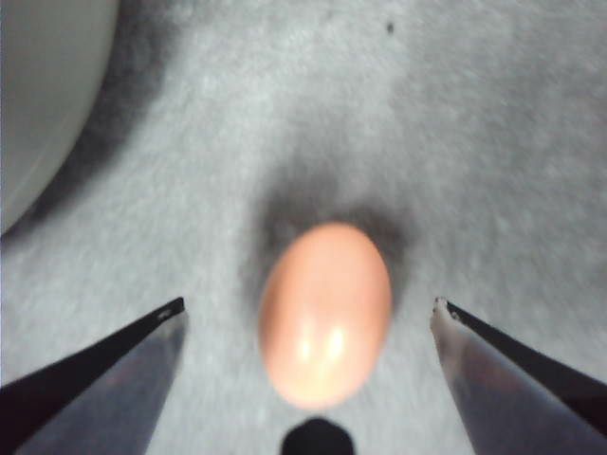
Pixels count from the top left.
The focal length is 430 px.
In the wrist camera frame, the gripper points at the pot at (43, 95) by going up.
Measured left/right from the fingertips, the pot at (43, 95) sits 8.1 centimeters left.
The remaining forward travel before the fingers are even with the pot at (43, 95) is 2.0 centimeters.
